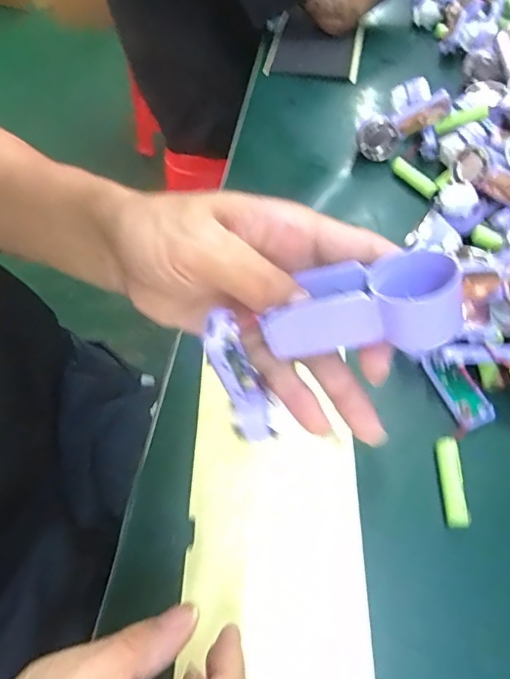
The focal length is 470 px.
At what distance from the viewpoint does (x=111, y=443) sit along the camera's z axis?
1.390ft

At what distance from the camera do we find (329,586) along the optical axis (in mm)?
289

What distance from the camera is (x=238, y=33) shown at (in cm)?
63.0

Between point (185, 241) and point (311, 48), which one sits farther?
point (311, 48)

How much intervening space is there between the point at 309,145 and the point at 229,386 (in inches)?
15.11

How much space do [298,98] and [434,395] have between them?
400 millimetres

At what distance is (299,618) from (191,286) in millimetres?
207

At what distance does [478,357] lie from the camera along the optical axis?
31.2cm

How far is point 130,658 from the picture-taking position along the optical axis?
0.21 metres

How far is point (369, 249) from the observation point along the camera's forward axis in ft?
0.73

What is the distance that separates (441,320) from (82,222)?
0.637 feet

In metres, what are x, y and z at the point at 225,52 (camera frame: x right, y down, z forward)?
(-0.045, -0.431, 0.673)

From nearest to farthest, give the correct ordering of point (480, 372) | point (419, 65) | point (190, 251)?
point (190, 251), point (480, 372), point (419, 65)

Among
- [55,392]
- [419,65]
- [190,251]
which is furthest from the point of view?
[419,65]

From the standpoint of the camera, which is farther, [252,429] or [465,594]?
[465,594]

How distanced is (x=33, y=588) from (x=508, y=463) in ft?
1.24

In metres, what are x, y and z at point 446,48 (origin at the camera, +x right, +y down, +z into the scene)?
(0.244, -0.371, 0.559)

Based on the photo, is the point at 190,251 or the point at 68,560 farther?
the point at 68,560

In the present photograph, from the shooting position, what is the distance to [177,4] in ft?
2.13

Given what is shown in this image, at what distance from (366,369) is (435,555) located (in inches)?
6.18

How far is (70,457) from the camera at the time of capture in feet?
1.31

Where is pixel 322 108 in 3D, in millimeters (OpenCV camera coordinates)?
(80, -275, 531)

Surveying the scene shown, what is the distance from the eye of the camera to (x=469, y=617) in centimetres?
28.0
